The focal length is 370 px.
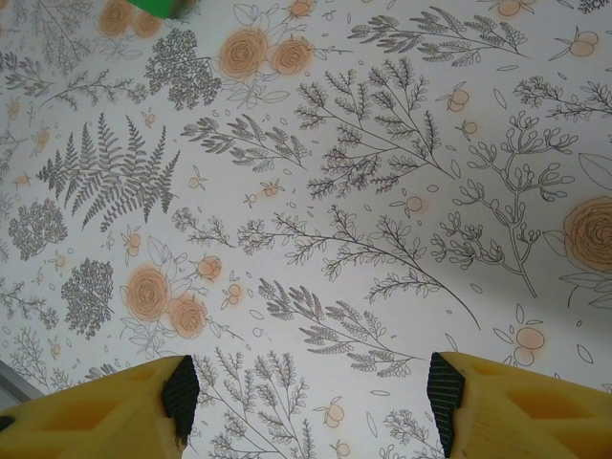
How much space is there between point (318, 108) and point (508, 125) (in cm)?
11.7

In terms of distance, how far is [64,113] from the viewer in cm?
34.0

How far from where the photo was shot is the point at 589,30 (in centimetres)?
20.4

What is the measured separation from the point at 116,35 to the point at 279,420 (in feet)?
1.132

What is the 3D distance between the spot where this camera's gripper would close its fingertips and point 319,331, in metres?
0.141

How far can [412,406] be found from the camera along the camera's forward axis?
8.18 inches

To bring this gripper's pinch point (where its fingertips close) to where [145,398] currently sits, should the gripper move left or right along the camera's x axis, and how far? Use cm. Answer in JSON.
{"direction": "left", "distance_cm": 3.2}

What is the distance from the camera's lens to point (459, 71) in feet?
0.737

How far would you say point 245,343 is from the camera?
24.7 centimetres

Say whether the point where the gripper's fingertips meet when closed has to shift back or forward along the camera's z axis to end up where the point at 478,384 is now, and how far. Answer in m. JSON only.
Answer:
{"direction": "back", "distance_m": 0.021}

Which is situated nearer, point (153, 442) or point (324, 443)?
point (153, 442)

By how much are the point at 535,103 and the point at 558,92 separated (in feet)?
0.041

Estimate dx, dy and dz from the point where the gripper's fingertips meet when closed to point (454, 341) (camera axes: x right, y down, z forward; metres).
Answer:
(0.079, 0.027, 0.112)

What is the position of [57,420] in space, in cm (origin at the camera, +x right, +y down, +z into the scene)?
(-4.5, 3.4, 6.6)

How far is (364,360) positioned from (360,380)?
12 mm

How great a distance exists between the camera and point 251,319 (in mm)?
248

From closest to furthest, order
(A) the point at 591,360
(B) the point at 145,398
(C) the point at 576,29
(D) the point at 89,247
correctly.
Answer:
1. (B) the point at 145,398
2. (A) the point at 591,360
3. (C) the point at 576,29
4. (D) the point at 89,247

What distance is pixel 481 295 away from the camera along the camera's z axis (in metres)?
0.204

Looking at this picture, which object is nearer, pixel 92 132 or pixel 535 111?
pixel 535 111

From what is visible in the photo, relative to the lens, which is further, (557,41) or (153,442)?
(557,41)

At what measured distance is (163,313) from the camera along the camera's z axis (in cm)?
27.2

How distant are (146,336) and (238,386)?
0.273 feet

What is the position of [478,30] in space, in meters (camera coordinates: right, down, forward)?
(0.103, -0.121, 0.225)

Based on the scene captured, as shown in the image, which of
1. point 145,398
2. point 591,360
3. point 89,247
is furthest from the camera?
point 89,247

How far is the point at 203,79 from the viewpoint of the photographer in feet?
0.952

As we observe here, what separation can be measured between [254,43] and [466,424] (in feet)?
0.920

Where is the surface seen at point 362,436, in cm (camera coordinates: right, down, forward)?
(3.1, 12.0, 21.4)
